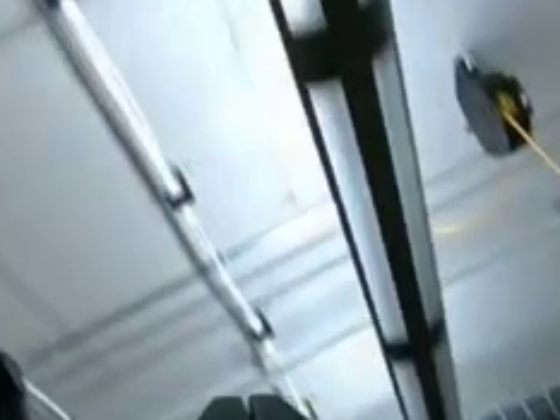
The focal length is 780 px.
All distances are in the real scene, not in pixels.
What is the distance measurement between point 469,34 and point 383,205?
100.8 centimetres

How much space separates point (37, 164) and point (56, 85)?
261 mm

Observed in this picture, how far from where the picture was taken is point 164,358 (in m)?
2.960

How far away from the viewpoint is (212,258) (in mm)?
2687

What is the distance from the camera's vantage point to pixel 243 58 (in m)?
2.309

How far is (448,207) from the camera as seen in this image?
2964 mm

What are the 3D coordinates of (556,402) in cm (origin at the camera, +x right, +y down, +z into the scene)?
(128.3, 91.2, 378.1)

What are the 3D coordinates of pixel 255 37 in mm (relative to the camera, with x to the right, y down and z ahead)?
(-78, -485, 2281)

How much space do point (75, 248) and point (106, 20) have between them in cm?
77.3

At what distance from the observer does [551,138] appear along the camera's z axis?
2895mm

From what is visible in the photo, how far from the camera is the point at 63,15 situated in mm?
2020

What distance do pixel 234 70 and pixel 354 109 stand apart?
2.735 ft

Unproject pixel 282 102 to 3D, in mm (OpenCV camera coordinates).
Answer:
(-3, -324, 2446)

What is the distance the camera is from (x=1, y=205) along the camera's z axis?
2297 millimetres

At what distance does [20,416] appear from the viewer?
3.350 ft

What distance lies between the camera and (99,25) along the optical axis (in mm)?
2098
